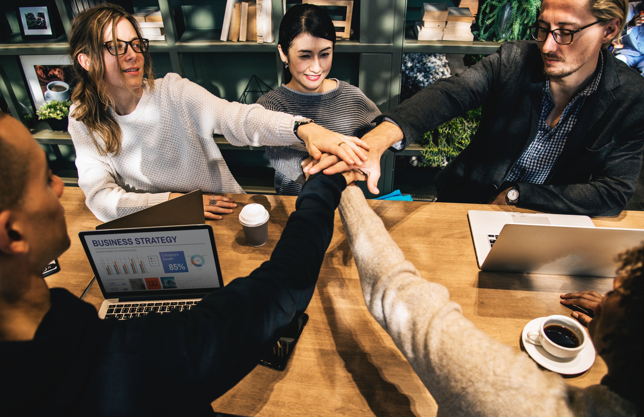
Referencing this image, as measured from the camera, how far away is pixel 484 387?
0.58 m

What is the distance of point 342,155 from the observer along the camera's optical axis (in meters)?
1.31

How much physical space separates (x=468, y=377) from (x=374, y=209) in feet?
3.07

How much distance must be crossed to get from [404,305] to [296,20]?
5.08 feet

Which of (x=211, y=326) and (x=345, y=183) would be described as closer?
(x=211, y=326)

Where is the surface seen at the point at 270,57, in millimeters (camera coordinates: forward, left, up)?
(3043, 440, 1286)

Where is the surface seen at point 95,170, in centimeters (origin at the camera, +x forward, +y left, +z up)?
(167, 106, 18)

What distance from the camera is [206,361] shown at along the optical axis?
632mm

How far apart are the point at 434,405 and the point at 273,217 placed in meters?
0.90

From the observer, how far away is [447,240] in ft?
4.44

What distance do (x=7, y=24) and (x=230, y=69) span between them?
1892mm

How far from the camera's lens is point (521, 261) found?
1171mm

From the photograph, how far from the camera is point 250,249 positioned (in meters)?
1.33

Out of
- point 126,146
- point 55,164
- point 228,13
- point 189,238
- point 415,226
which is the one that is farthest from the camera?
point 55,164

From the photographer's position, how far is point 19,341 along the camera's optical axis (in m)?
0.52

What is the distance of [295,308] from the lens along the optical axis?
78cm

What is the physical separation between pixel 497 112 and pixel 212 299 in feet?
5.50

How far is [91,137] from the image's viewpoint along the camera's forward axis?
164cm

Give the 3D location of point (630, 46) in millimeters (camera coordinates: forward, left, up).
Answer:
(3199, -2762, 1454)

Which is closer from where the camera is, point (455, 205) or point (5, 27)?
point (455, 205)

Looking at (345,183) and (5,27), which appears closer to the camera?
(345,183)

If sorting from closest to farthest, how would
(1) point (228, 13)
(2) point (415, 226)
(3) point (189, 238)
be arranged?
(3) point (189, 238) → (2) point (415, 226) → (1) point (228, 13)

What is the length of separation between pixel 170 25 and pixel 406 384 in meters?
2.84
